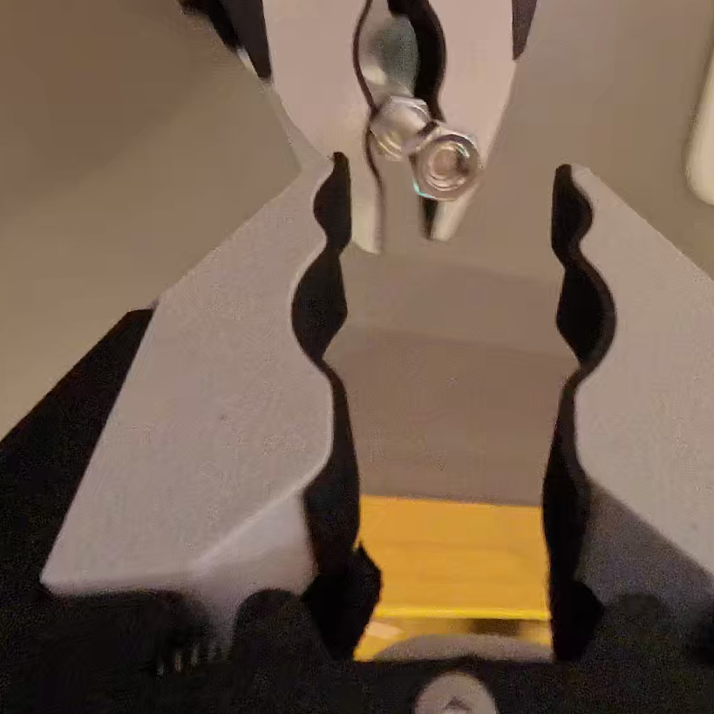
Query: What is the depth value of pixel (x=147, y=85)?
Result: Depth: 12.5 inches.
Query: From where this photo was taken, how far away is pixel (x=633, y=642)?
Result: Around 2.3 inches.
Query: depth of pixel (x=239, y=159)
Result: Roughly 13.2 inches from the viewpoint.
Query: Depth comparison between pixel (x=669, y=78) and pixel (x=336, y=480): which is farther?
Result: Pixel (x=669, y=78) is the farther one.
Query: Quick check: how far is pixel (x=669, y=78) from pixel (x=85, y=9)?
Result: They're about 11.5 inches apart.
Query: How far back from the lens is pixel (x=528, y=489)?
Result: It's about 17.8 inches away.
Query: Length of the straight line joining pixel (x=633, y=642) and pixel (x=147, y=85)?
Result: Straight line: 12.5 inches.
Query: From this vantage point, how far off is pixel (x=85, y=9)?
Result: Looks like 11.7 inches.
